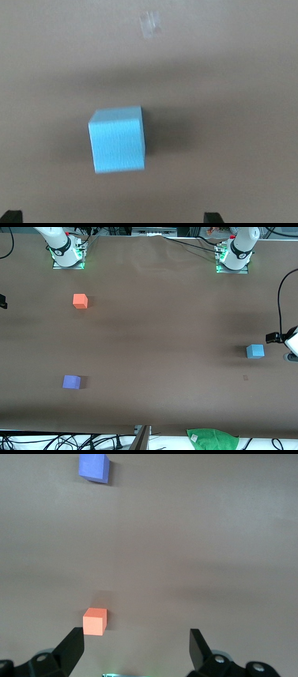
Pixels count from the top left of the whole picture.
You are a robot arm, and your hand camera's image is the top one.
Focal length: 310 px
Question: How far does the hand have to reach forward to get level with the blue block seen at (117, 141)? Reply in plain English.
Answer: Along the tool axis, the blue block seen at (117, 141) sits beyond the tool tip by 7.3 in.

